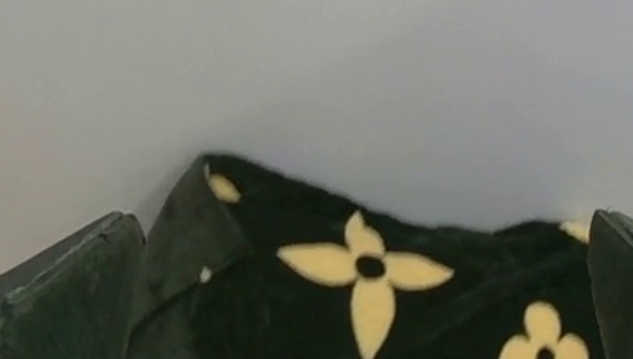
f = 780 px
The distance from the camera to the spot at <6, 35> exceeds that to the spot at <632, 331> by 503mm.
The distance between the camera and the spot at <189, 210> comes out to 703mm.
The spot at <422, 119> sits 781mm from the camera.
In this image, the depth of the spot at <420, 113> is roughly 777mm.
